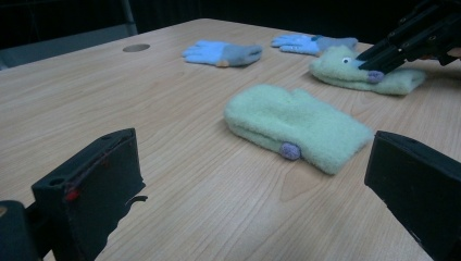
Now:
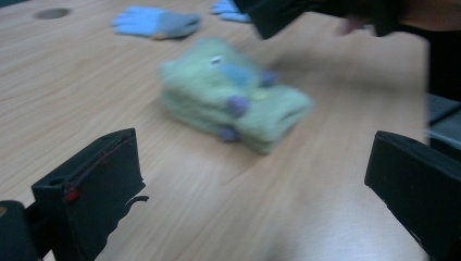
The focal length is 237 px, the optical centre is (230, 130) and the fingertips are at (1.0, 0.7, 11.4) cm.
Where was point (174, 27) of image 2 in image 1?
[237, 57]
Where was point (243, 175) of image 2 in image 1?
[307, 194]
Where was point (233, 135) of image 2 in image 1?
[295, 153]
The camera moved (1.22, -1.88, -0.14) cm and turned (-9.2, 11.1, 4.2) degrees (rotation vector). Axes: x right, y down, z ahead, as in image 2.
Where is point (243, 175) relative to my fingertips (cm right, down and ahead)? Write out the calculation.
Match in image 1: (307, 194)
Lens distortion: small
With the camera's turn undone = (307, 194) rotated by (9.2, -11.1, -4.2) degrees = (260, 149)
Shift in y = 149 - 175 = -26 px
Pixels from centre = 149 - 130 = 19 px
Depth = (focal length * move down - pixels from centre * move ahead) / shift = (237 * (-1.88) - 19 * (-0.14)) / (-26) = (-445.56 - (-2.66)) / (-26) = -442.9 / (-26) = 17.0 cm
Right of the camera = (x - centre x) * depth / focal length = (243 - 230) * 17.0 / 237 = 0.9 cm
Down from the camera = (y - centre y) * depth / focal length = (175 - 130) * 17.0 / 237 = 3.2 cm
Offset = (right, down, depth) - fingertips = (0.9, 3.2, 17.0) - (1.0, 0.7, 11.4) = (-0.1, 2.5, 5.6) cm
Would closing now pinch that exact spot? no
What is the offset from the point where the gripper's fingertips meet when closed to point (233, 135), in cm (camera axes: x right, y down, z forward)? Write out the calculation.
Match in image 1: (295, 153)
Lens distortion: small
With the camera's turn undone = (295, 153) rotated by (9.2, -11.1, -4.2) degrees = (248, 112)
Shift in y = 112 - 135 = -23 px
Pixels from centre = 112 - 130 = -18 px
Depth = (focal length * move down - pixels from centre * move ahead) / shift = (237 * (-1.88) - (-18) * (-0.14)) / (-23) = (-445.56 - 2.52) / (-23) = -448.08 / (-23) = 19.5 cm
Right of the camera = (x - centre x) * depth / focal length = (233 - 230) * 19.5 / 237 = 0.2 cm
Down from the camera = (y - centre y) * depth / focal length = (135 - 130) * 19.5 / 237 = 0.4 cm
Offset = (right, down, depth) - fingertips = (0.2, 0.4, 19.5) - (1.0, 0.7, 11.4) = (-0.8, -0.3, 8.1) cm
Would closing now pinch that exact spot? no
